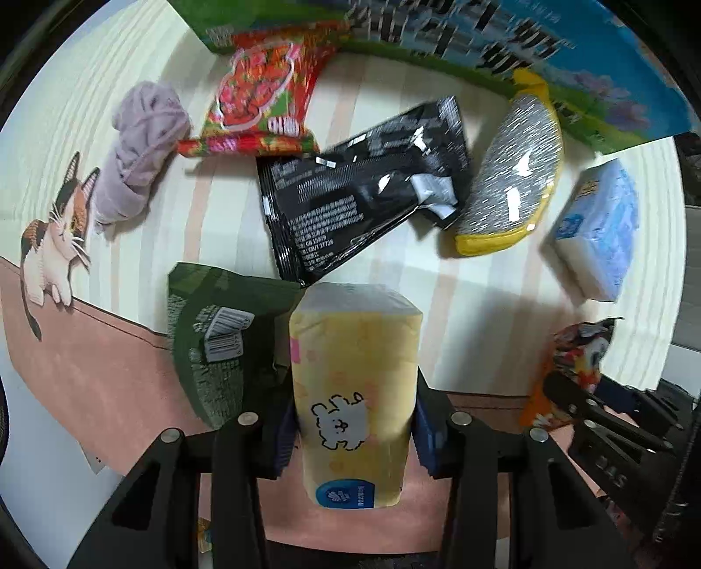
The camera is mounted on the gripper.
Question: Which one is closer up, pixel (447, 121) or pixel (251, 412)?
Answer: pixel (251, 412)

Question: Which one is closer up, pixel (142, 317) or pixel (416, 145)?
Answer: pixel (416, 145)

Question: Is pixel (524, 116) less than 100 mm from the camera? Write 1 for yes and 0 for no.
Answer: 0

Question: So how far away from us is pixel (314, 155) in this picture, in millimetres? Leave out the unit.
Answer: 141

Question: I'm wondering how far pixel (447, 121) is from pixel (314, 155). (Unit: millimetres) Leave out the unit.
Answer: 89

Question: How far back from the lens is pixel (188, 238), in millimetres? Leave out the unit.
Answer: 156

